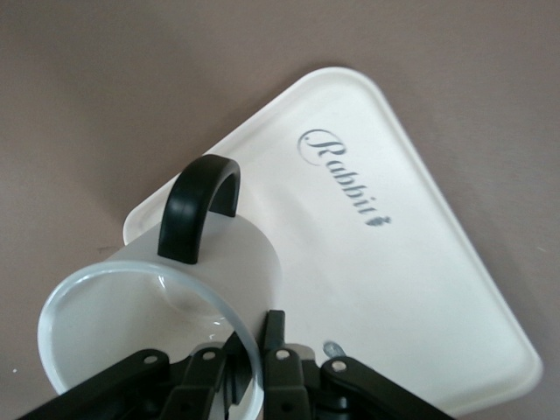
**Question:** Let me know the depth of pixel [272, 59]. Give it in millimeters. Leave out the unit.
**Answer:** 213

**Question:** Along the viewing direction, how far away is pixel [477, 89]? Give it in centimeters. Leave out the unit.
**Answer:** 21

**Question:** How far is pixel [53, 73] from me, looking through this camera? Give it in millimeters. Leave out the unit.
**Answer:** 231

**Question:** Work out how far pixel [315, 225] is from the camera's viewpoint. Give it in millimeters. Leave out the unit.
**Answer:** 252

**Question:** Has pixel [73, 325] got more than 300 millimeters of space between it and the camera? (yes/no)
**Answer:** no

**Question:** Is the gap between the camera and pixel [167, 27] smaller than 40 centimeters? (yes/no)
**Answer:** yes

